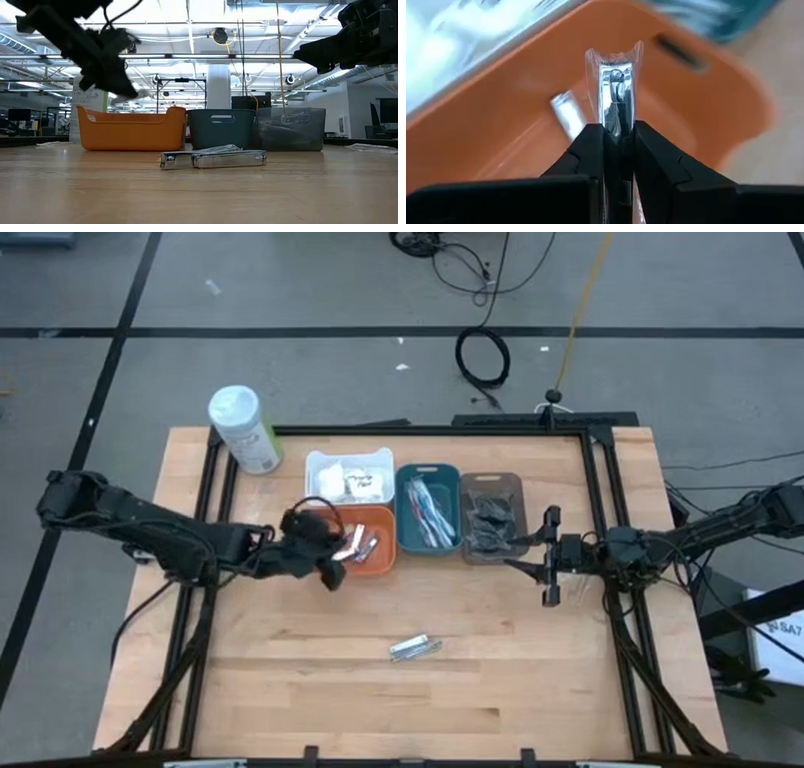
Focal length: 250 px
The small shiny metal clipper located at (613, 94) — how much sideways and how much up or down to line up? (Unit: cm) Round it.

left: 0 cm / up: 2 cm

